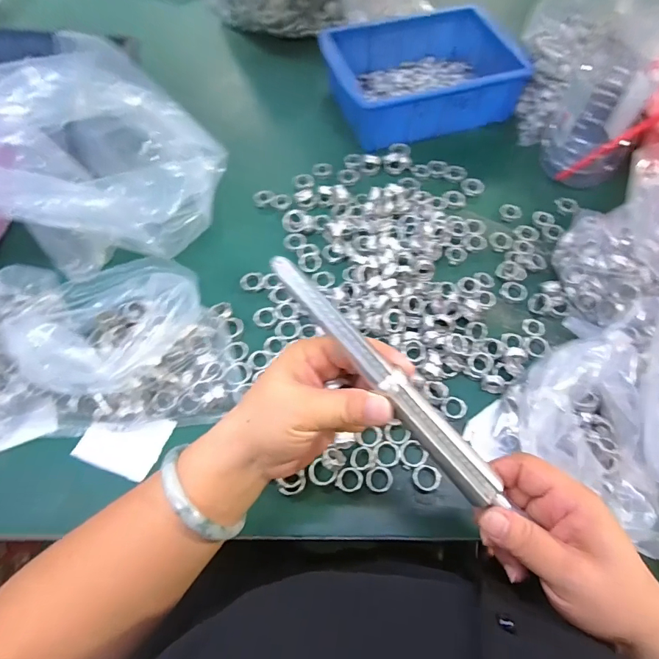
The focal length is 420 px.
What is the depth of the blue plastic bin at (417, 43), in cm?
57.4
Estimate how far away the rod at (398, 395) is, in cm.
23.4
